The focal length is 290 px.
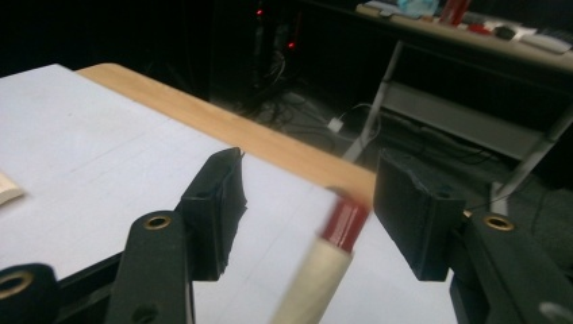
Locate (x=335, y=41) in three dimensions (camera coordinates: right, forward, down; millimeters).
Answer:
(286, 1681, -693)

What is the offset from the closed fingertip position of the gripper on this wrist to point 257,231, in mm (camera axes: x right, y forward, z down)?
(-38, 192, 66)

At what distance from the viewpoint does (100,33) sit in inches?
49.17

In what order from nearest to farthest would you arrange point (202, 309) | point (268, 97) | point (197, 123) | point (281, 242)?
point (202, 309) → point (281, 242) → point (197, 123) → point (268, 97)

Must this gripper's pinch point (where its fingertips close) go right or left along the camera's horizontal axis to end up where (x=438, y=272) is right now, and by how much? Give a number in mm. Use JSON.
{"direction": "right", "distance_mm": 31}

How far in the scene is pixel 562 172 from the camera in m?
1.491

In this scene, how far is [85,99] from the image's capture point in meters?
0.452

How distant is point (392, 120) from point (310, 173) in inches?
65.90

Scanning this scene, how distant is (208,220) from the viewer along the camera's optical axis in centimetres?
7.1

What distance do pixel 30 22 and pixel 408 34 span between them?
1.283 metres

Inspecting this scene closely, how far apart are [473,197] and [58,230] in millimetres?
1642

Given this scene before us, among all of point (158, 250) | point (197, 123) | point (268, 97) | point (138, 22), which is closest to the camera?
point (158, 250)

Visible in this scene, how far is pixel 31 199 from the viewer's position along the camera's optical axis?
296mm

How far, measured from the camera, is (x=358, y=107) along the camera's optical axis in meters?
1.719

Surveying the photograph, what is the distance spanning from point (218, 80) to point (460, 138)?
1419 millimetres

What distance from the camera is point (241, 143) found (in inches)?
17.53

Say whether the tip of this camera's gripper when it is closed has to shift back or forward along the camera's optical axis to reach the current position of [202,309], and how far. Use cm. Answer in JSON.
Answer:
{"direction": "forward", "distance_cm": 12.4}

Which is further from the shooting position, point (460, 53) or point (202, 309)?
point (460, 53)

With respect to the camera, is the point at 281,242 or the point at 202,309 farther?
the point at 281,242

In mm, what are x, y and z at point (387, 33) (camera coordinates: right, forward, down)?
(319, 921, -406)

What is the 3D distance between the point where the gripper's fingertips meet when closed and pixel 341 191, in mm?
284

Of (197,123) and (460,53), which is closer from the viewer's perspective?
(197,123)

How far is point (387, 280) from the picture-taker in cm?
28.3

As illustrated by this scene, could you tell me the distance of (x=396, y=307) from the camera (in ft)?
0.861

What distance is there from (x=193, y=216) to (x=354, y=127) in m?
1.796

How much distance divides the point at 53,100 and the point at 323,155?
41.5 centimetres

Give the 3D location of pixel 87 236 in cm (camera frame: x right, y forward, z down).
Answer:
(-18.6, 27.2, 7.0)
